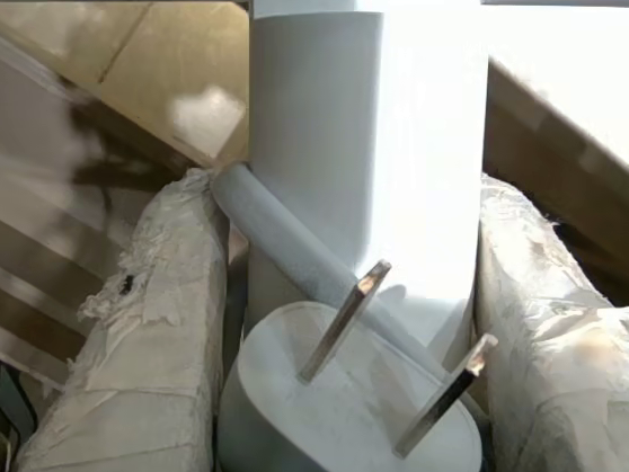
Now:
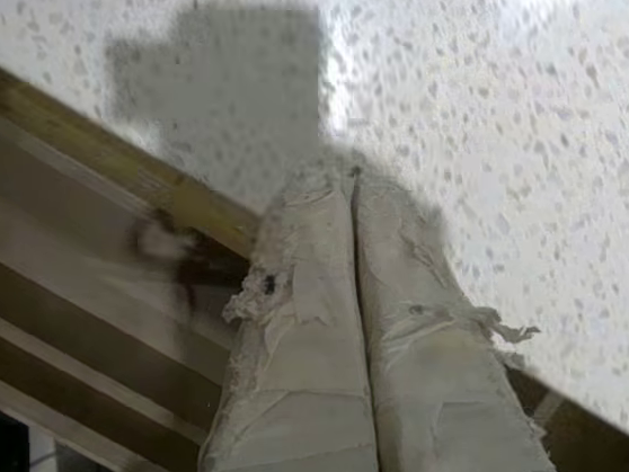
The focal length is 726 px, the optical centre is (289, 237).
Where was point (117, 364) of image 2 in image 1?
[24, 265]
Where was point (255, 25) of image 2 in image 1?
out of view
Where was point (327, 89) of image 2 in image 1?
out of view
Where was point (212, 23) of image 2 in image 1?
out of view
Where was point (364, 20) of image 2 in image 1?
out of view
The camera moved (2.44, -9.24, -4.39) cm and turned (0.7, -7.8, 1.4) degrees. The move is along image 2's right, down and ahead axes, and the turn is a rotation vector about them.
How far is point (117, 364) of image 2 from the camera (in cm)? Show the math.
Match in image 1: (24, 265)
Lens distortion: small
With the camera's turn undone = (24, 265) rotated by (-0.7, 7.8, -1.4) degrees = (132, 278)
Parallax in y = 278 - 364 = -86 px
Pixels from centre = 278 - 237 = 41 px
Depth = (focal length * move down - pixels from centre * move ahead) / parallax = (726 * (-9.24) - 41 * (-4.39)) / (-86) = (-6708.24 - (-179.99)) / (-86) = -6528.25 / (-86) = 75.9 cm
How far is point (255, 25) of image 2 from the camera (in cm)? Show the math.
Match in image 1: out of view, so can't triangulate
Estimated depth ~ 22.5 cm
